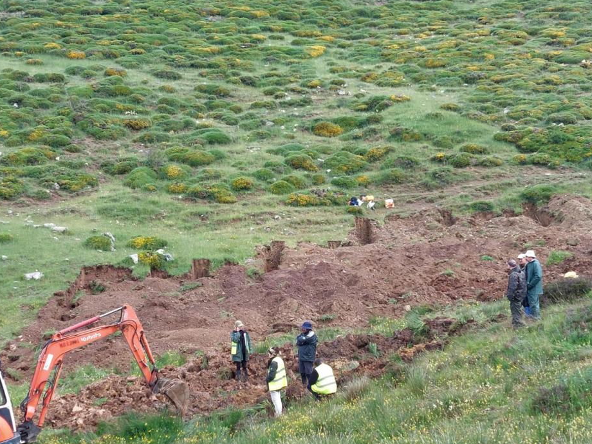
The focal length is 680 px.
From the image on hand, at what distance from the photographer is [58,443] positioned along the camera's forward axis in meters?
13.1

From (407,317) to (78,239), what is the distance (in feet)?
44.9

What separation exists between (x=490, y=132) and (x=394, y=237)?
1482 centimetres

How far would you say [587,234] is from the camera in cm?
2484

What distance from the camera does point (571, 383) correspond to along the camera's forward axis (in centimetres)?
1018

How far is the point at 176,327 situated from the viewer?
2116 cm

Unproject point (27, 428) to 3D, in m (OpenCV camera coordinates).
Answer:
(-5.44, 4.19, 13.57)

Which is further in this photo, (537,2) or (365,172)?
(537,2)

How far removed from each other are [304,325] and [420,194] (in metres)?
19.2

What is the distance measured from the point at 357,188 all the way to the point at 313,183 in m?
2.20

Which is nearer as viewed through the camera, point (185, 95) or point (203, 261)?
point (203, 261)

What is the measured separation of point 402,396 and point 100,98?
121 feet

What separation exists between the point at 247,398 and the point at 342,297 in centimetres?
732

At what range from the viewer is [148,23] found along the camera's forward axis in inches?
2594

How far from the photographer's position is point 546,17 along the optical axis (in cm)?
6619

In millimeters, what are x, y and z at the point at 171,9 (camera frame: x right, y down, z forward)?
(-13105, -22307, 71043)

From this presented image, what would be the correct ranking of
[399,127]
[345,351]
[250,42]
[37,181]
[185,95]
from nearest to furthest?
[345,351], [37,181], [399,127], [185,95], [250,42]

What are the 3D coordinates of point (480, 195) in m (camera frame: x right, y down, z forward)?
(8.46, -1.23, 31.15)

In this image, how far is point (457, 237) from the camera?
26.5 metres

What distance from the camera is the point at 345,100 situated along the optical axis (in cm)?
4586

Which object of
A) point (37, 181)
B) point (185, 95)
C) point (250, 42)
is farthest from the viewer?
point (250, 42)

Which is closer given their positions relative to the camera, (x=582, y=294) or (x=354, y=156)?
(x=582, y=294)

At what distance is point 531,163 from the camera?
113 ft
